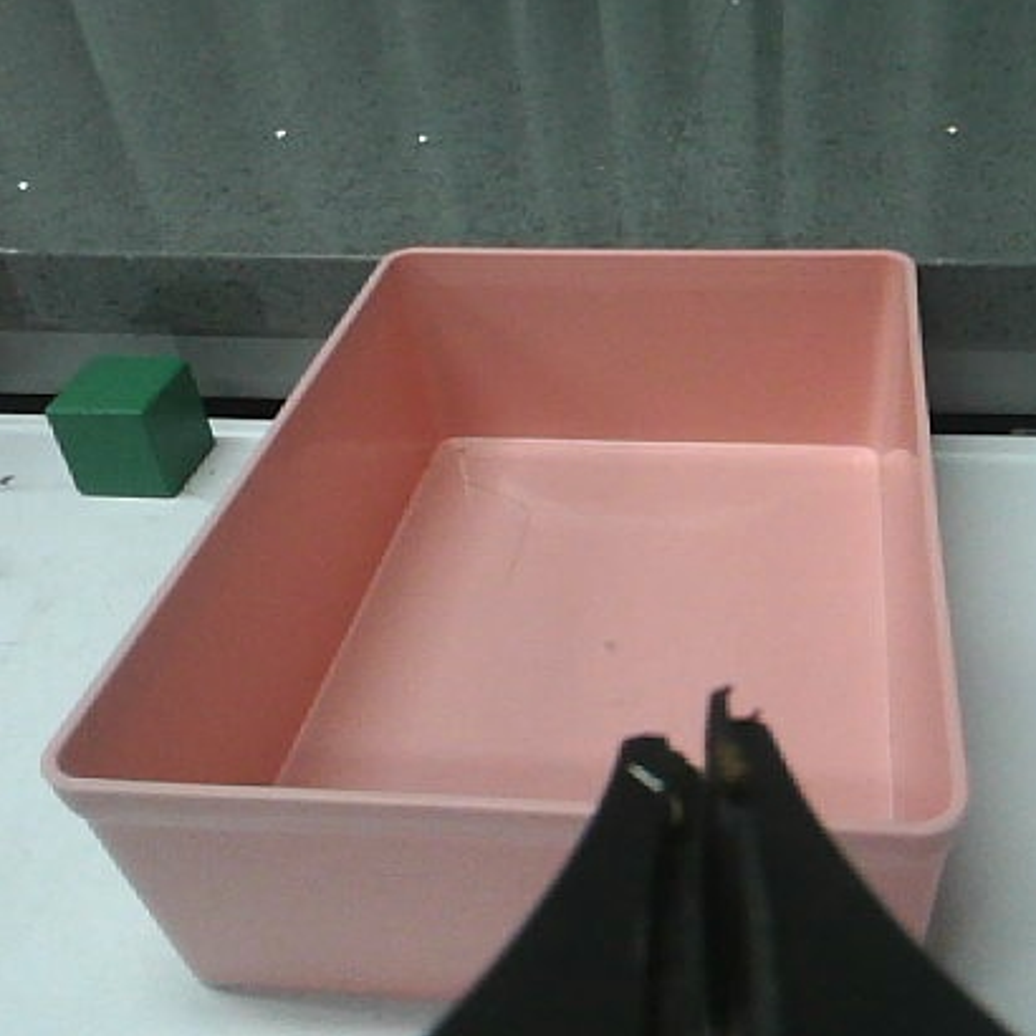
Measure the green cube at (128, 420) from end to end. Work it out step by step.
Physical size ≈ 6.7 cm
Endpoints: (128, 357), (128, 496)
Size in pixels = 496 - 357 = 139 px
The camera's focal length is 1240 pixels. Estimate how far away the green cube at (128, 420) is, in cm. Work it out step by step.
Depth = focal length * physical size / size in pixels = 1240 * 6.7 / 139 = 59.8 cm
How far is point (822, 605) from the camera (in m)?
0.511
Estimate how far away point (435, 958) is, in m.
0.361
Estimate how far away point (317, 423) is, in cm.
48.2
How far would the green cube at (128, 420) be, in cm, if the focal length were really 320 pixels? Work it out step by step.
Depth = focal length * physical size / size in pixels = 320 * 6.7 / 139 = 15.4 cm
